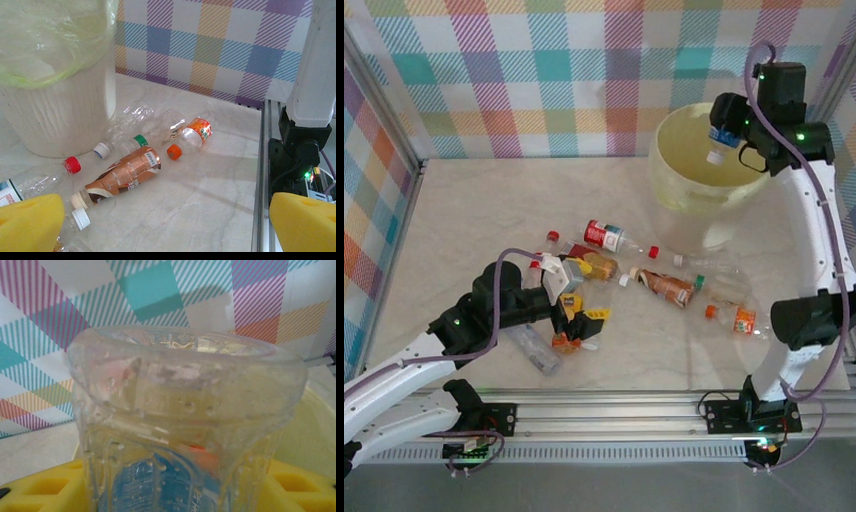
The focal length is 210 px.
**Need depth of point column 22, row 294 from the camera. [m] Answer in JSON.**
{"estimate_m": 0.32}

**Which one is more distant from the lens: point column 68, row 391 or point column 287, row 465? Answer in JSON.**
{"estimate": "point column 68, row 391"}

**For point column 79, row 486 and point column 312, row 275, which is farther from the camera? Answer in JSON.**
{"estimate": "point column 312, row 275"}

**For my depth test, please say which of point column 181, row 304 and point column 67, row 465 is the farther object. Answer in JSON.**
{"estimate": "point column 181, row 304"}

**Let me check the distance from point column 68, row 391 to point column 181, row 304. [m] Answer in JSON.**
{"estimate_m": 0.37}

